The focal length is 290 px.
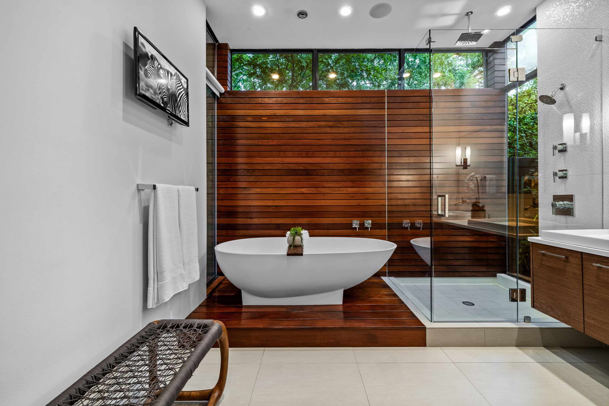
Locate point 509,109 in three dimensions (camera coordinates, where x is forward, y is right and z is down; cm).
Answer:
(251, 175, -80)

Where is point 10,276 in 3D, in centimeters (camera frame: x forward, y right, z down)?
(103, -103, 26)

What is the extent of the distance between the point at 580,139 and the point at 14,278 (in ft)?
12.1

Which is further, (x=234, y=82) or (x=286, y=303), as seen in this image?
(x=234, y=82)

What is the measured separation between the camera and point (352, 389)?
1.85 metres

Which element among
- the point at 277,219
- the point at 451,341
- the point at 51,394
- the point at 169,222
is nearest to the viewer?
the point at 51,394

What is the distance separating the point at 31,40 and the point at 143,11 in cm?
104

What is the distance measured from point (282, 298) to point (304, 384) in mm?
1003

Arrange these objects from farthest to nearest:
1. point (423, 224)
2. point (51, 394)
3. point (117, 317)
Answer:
point (423, 224), point (117, 317), point (51, 394)

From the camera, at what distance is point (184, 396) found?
68.2 inches

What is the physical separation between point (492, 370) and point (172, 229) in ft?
7.97

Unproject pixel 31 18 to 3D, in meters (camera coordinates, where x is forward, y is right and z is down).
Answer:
(1.12, -1.04, -0.70)

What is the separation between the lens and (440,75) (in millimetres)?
2537

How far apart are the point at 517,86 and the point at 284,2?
2.37 metres

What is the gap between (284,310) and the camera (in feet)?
8.97

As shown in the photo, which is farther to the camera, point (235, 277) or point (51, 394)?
point (235, 277)

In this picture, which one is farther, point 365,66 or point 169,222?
point 365,66

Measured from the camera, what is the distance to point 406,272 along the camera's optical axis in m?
3.15

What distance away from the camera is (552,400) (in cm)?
173

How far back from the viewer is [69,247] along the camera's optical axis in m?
1.29

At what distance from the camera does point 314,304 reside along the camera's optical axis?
2873 millimetres

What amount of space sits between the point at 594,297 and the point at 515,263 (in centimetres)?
68

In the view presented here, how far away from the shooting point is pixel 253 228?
13.1 feet
